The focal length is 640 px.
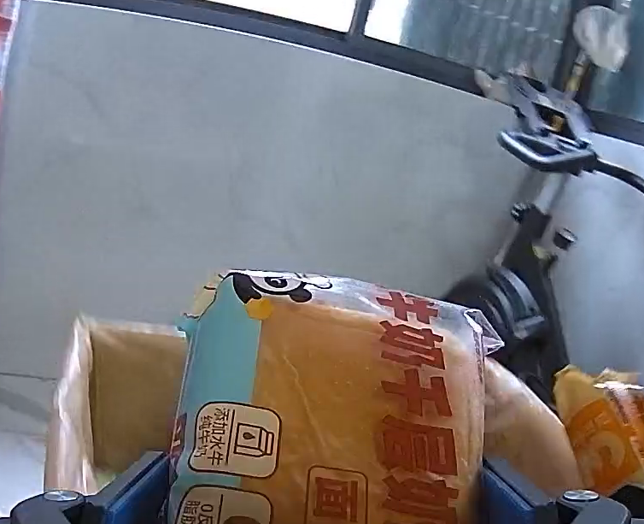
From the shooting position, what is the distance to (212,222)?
1627 mm

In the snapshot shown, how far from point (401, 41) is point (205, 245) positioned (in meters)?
0.82

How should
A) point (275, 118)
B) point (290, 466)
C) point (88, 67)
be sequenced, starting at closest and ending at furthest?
point (290, 466), point (88, 67), point (275, 118)

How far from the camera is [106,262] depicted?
1.57 meters

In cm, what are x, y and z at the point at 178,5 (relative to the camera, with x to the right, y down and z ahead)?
(-37.1, -67.6, 155.1)

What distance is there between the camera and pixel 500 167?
179.4cm

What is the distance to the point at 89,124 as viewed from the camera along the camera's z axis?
4.827 ft

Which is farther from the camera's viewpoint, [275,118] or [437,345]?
[275,118]

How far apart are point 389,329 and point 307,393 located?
0.074 feet

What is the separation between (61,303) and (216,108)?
637mm

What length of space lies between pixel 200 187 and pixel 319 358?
4.953ft

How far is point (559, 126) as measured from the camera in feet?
4.78

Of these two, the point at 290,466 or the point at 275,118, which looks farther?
the point at 275,118

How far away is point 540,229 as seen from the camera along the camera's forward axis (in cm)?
143.5

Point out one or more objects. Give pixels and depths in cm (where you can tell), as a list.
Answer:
- wrapped bread pack (331, 428): 12.3 cm
- open cardboard box (114, 385)
- orange pack (622, 437)

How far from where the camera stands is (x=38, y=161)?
145.7 centimetres

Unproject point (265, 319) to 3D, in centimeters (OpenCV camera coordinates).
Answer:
(-1.2, 1.2, 13.2)

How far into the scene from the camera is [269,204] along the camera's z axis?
1656 mm
